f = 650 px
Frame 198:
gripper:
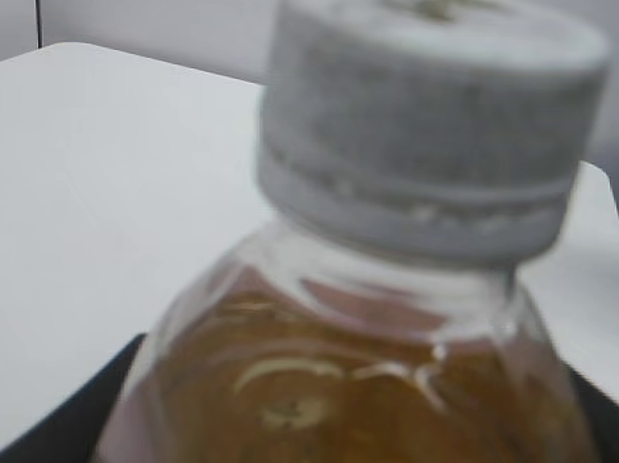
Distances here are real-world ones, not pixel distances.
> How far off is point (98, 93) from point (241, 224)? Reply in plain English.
Approximately 243 mm.
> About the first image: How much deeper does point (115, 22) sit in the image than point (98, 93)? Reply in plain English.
Roughly 95 mm farther from the camera.
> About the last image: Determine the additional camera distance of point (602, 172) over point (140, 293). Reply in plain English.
About 220 mm.
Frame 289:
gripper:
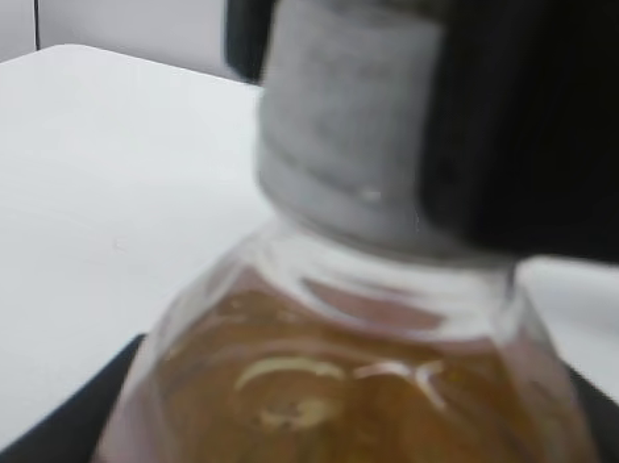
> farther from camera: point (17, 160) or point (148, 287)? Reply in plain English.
Point (17, 160) is the more distant one.
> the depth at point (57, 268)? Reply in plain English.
That's 362 mm.
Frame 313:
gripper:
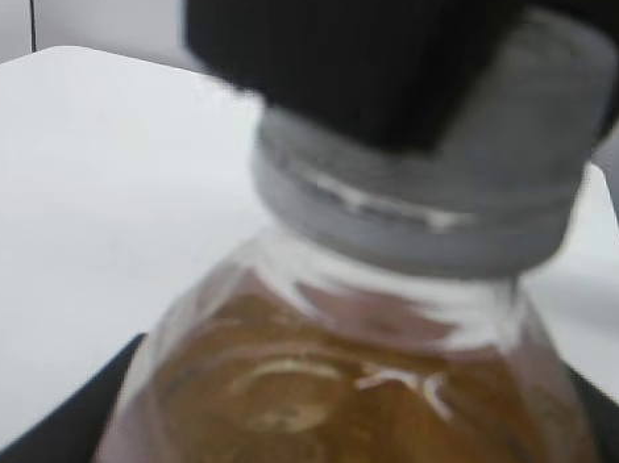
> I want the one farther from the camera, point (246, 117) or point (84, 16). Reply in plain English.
My answer is point (84, 16).
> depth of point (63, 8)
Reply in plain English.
Point (63, 8) sits about 676 mm away.
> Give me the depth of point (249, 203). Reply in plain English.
Estimated at 450 mm.
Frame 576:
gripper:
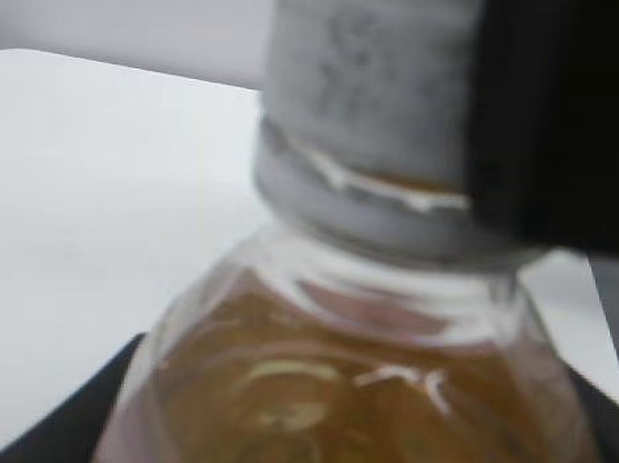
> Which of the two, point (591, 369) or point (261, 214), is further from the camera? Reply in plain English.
Probably point (261, 214).
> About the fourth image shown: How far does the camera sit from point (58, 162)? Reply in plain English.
I'd estimate 472 mm.
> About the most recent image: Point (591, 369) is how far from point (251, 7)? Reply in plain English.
438 mm
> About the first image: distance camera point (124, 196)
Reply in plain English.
That's 433 mm.
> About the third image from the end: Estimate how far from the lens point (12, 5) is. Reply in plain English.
Around 668 mm.
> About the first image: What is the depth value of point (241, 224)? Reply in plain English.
Its depth is about 423 mm.
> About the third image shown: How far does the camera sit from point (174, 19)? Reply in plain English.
Around 647 mm.
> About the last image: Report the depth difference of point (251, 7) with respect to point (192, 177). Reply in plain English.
It's 135 mm deeper.
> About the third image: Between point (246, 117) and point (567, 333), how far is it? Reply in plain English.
Somewhere around 331 mm.
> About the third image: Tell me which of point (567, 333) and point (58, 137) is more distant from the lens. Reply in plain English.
Point (58, 137).
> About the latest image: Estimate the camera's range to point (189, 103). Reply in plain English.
592 mm or so.
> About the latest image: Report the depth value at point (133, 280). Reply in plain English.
Close to 366 mm.
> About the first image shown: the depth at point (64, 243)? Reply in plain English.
381 mm or so.
